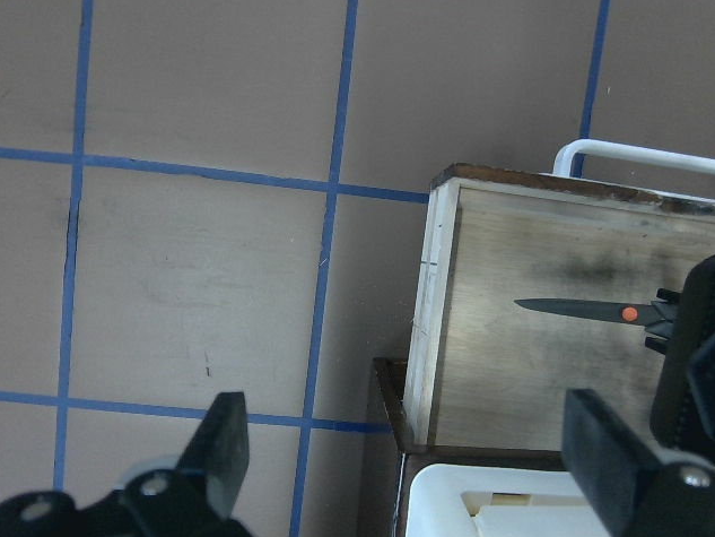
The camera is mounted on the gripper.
Operator: Depth estimate for pixel (234, 181), please. In centimetres, please.
Robot: 50.7 cm
Operator: Pixel (129, 224) from pixel (174, 198), distance in centimetres?
Robot: 5.0 cm
Operator: What's the distance from my viewpoint to pixel (113, 183) in centimetres?
Robot: 50.2 cm
Operator: Which has more distance from the camera: pixel (493, 311) or pixel (323, 325)?
Robot: pixel (323, 325)
Operator: Work out how far pixel (174, 198) is from the camera's viewpoint. In centimetres, please.
Robot: 50.6 cm
Operator: I want to know how far pixel (490, 434) is from the camera. In centimetres, please.
Robot: 40.7 cm
